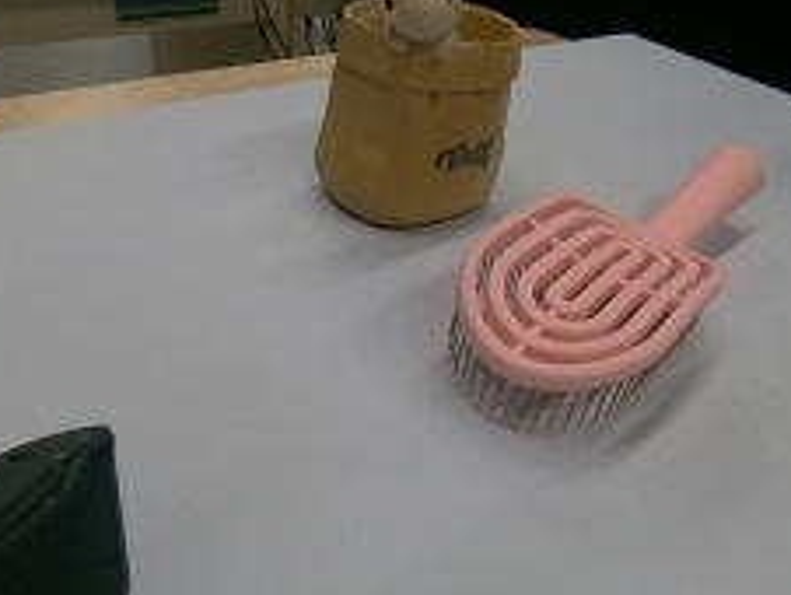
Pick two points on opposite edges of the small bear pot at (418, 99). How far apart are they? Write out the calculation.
Real span ≈ 7.4 cm
Edges: (329, 96), (501, 129)
Span in pixels = √((501 - 329)² + (129 - 96)²) = 175 px
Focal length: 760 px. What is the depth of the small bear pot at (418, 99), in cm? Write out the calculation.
Distance from the camera = focal length · real span / span in pixels = 760 · 7.4 / 175 = 32.1 cm
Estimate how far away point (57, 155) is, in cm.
34.9
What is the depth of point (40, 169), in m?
0.337
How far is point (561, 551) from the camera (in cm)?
20.7
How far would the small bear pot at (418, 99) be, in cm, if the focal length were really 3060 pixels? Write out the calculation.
Distance from the camera = focal length · real span / span in pixels = 3060 · 7.4 / 175 = 129.4 cm
